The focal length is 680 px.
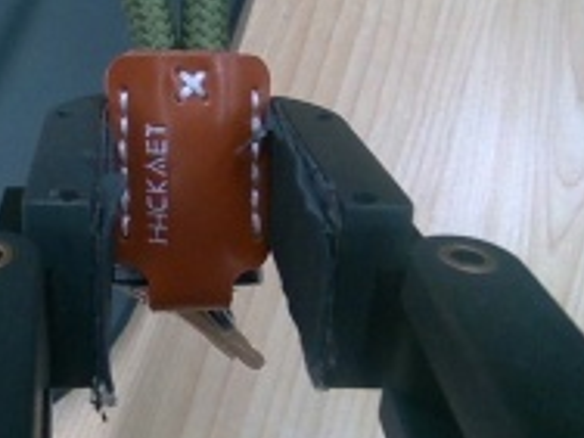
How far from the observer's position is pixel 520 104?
333mm

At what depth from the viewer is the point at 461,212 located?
31.5 centimetres

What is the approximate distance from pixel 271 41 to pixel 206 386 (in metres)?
0.150

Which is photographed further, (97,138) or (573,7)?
(573,7)

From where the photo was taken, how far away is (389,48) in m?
0.317

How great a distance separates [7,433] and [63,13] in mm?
257

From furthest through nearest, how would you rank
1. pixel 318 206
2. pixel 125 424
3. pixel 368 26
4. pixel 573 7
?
pixel 573 7 → pixel 368 26 → pixel 125 424 → pixel 318 206

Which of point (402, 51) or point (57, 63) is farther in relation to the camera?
point (402, 51)

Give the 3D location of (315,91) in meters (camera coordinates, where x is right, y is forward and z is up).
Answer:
(0.009, 0.303, 0.056)

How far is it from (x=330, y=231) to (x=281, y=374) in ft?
0.690

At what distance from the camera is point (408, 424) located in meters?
0.081

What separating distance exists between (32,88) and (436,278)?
0.232m

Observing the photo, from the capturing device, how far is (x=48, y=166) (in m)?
0.079

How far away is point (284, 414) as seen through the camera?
279mm

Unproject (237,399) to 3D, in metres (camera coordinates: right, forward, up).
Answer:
(-0.023, 0.274, -0.071)

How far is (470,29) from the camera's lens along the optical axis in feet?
1.085

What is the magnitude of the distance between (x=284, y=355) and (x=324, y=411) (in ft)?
0.088

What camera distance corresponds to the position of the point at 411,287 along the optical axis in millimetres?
78

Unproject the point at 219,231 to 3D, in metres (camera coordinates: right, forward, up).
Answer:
(-0.010, 0.094, -0.002)

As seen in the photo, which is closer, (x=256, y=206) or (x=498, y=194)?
(x=256, y=206)

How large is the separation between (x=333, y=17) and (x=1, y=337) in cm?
27.5

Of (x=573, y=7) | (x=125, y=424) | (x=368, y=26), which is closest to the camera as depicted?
(x=125, y=424)

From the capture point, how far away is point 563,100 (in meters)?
0.340
